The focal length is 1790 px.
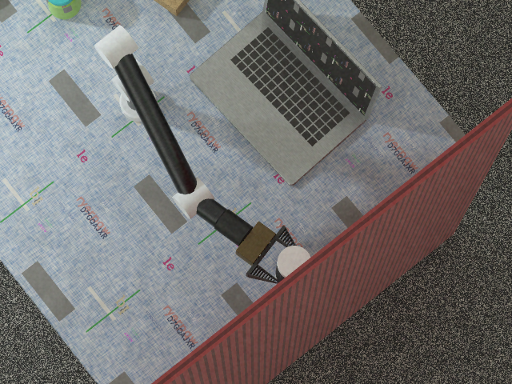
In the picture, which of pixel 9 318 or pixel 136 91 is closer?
pixel 136 91

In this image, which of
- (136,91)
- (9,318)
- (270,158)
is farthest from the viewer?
(9,318)

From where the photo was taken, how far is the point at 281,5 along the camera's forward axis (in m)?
3.807

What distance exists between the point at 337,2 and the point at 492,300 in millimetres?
1068

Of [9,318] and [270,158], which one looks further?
[9,318]

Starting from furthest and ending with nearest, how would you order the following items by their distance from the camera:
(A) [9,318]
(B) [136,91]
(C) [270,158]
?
(A) [9,318] > (C) [270,158] > (B) [136,91]

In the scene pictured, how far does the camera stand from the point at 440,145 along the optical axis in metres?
3.875

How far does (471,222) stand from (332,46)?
3.599 feet

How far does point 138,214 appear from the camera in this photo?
12.607 ft

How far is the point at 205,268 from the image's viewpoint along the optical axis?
3817 mm

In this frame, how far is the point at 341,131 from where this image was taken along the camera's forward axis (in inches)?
152.35

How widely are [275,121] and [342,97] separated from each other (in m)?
0.154

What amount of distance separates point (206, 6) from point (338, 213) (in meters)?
0.548

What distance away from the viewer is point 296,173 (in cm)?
385.0

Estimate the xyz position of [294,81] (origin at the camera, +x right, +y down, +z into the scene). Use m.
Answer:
(0.083, -0.241, 3.893)

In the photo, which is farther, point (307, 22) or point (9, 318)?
point (9, 318)

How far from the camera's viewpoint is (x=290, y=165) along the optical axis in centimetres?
385.3

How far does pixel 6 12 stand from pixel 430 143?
0.974 meters

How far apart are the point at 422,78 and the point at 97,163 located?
121.3 cm

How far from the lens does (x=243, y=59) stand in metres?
3.905

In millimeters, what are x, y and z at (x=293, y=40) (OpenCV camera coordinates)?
(81, -330, 3899)

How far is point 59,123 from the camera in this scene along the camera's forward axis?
3886 mm

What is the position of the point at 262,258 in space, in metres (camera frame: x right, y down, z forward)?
(0.012, 0.135, 3.661)
